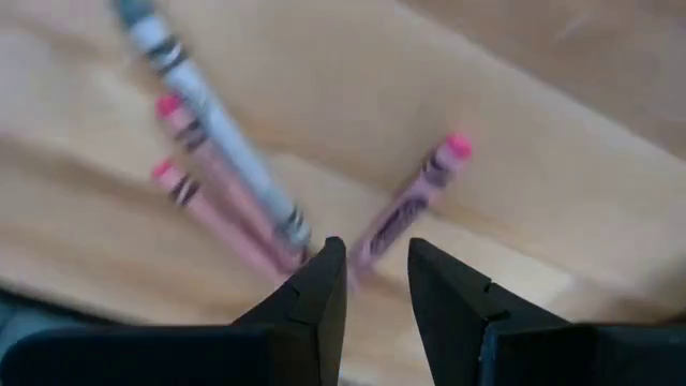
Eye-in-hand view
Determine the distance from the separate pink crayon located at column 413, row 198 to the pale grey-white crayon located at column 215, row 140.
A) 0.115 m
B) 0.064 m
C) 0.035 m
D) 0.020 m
B) 0.064 m
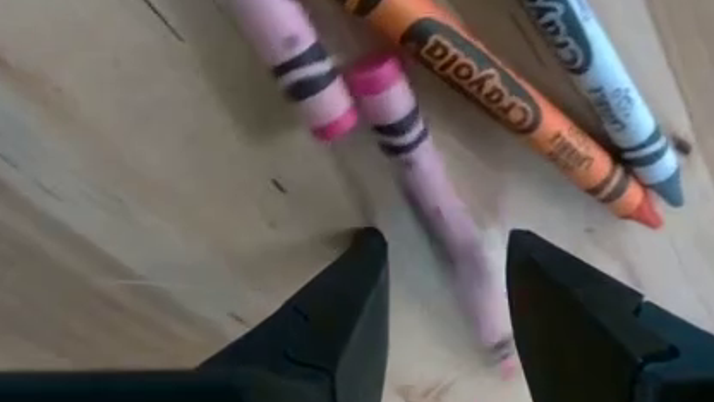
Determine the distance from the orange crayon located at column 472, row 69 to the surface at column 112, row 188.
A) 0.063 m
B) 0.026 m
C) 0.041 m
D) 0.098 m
A) 0.063 m
